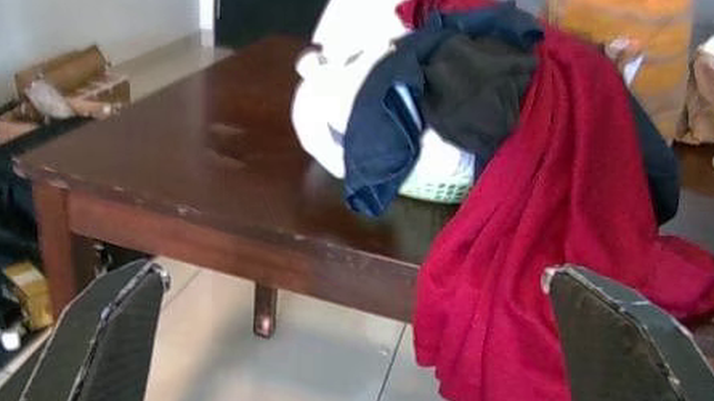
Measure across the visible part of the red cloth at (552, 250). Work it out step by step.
Physical size ≈ 21.2 cm
Endpoints: (414, 335), (647, 193)
Apparent size = sqrt((647 - 414)^2 + (335 - 193)^2) = 273 px
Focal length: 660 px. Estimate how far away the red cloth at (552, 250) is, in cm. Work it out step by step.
Distance = focal length * physical size / apparent size = 660 * 21.2 / 273 = 51.3 cm
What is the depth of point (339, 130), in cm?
60.6
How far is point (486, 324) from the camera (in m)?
0.49
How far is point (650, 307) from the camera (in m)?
0.09
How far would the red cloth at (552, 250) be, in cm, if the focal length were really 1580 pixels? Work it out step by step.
Distance = focal length * physical size / apparent size = 1580 * 21.2 / 273 = 122.7 cm
